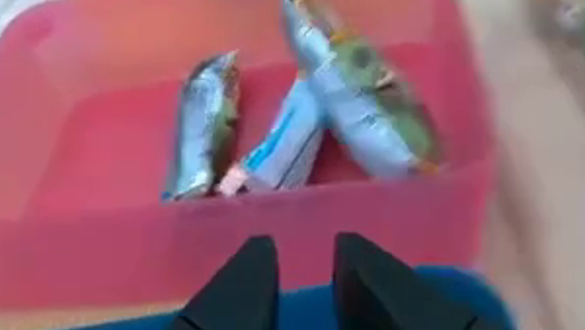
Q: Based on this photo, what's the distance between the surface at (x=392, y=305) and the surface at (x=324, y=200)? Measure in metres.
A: 0.139
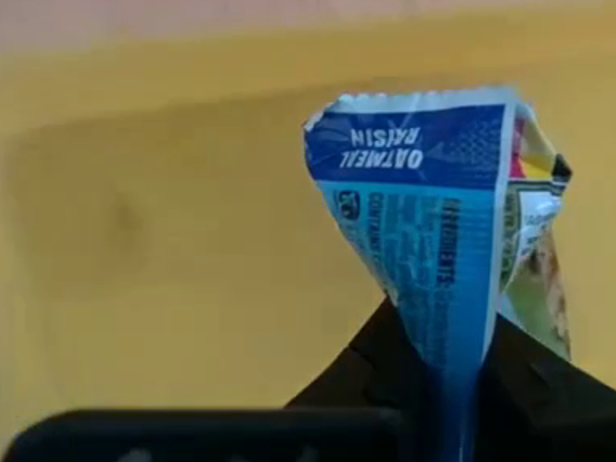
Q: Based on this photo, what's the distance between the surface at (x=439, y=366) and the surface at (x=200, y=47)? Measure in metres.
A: 0.112
